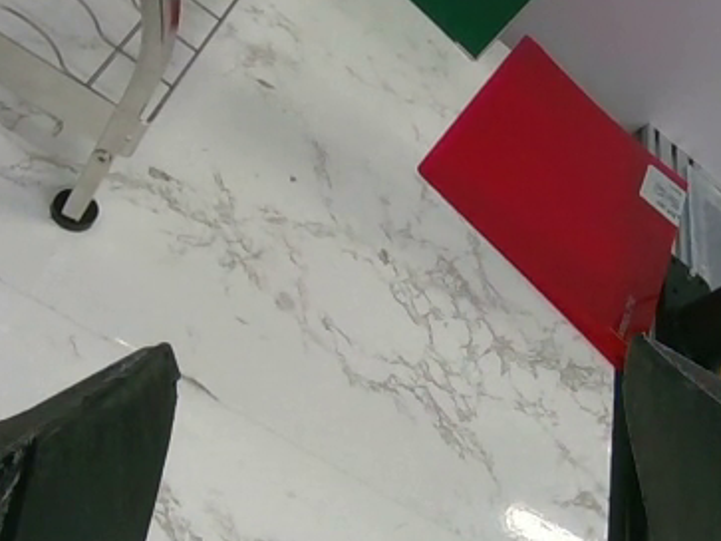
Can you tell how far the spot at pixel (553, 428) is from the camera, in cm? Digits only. 56.1
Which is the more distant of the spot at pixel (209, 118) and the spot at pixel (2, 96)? spot at pixel (209, 118)
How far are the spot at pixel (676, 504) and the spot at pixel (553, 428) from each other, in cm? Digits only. 46.0
